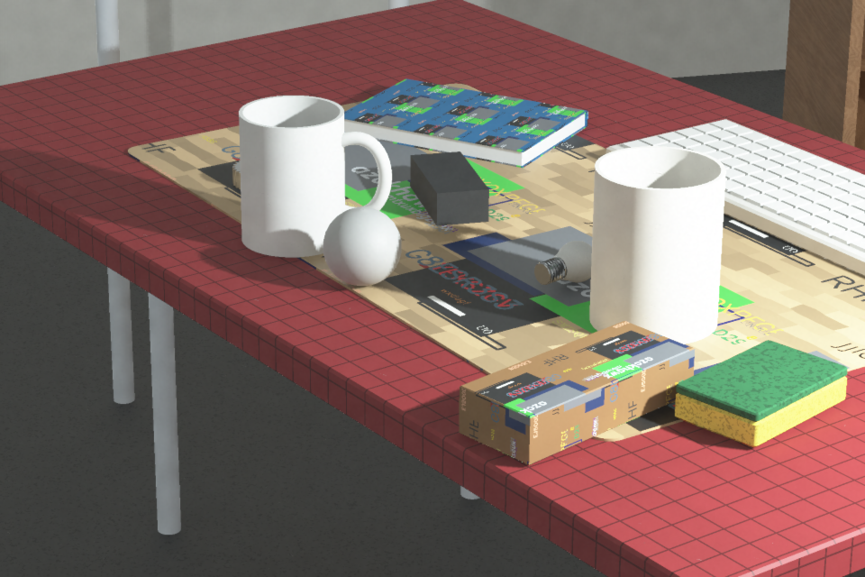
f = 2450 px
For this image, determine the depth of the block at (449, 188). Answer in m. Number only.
1.88
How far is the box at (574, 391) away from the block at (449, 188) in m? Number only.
0.39
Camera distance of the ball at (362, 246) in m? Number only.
1.73
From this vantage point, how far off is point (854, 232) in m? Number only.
1.83
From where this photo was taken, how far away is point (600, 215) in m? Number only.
1.67
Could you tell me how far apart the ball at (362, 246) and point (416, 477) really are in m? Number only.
1.39
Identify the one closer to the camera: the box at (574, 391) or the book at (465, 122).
box
